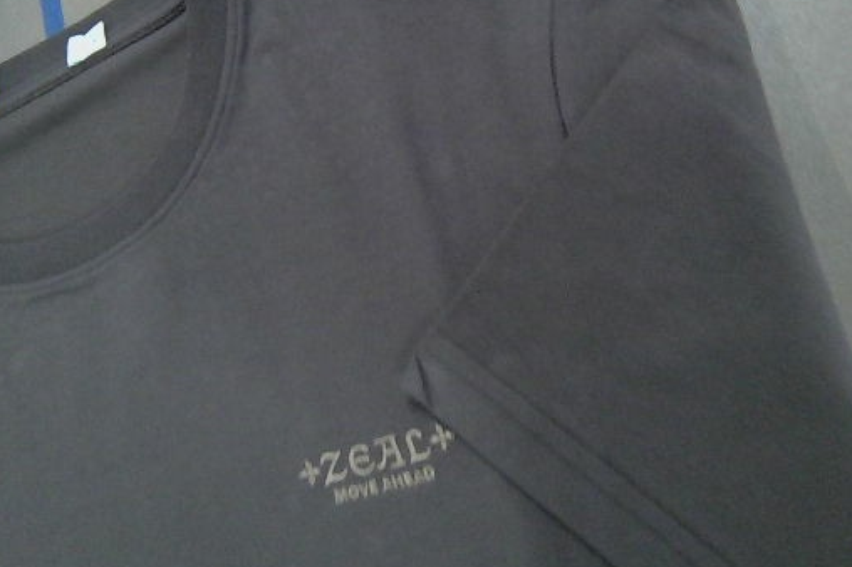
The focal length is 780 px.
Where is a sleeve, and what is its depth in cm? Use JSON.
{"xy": [641, 354], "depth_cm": 22.2}
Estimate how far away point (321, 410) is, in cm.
25.6
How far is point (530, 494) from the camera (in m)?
0.229
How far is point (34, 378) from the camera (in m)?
0.297
